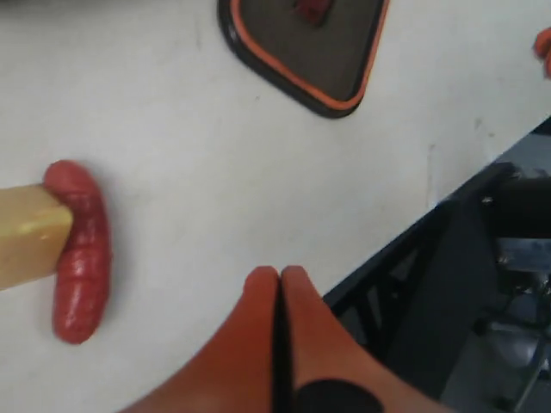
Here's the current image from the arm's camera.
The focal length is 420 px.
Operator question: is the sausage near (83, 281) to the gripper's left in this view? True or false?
true

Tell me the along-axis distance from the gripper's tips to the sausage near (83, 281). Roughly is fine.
Something like 4 inches.

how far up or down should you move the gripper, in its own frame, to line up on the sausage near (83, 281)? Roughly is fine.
You'd move 2 inches down.

